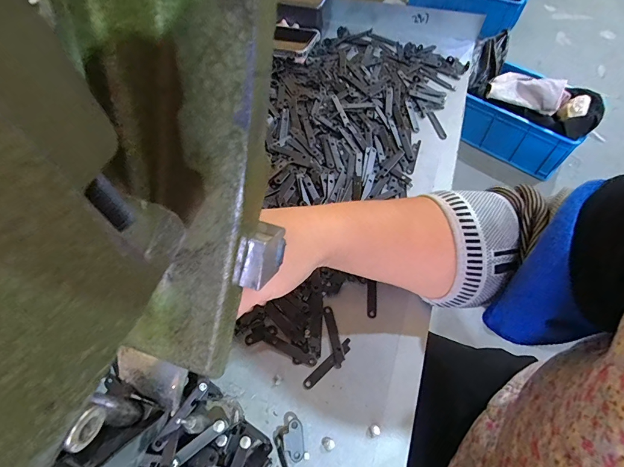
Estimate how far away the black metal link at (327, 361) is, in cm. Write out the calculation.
Edge pixels: (303, 386), (350, 341)
Real size ~ 5.6 cm
Apparent size = sqrt((350 - 303)**2 + (386 - 341)**2) = 65 px
Focal length ~ 350 px
Distance from the camera = focal length * real size / apparent size = 350 * 5.6 / 65 = 30.2 cm
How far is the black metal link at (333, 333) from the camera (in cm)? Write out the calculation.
Edge pixels: (327, 306), (341, 367)
Real size ~ 5.6 cm
Apparent size = sqrt((341 - 327)**2 + (367 - 306)**2) = 63 px
Distance from the camera = focal length * real size / apparent size = 350 * 5.6 / 63 = 31.1 cm
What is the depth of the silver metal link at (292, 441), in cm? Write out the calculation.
Edge pixels: (289, 417), (293, 466)
Real size ~ 3.8 cm
Apparent size = sqrt((293 - 289)**2 + (466 - 417)**2) = 49 px
Distance from the camera = focal length * real size / apparent size = 350 * 3.8 / 49 = 27.1 cm
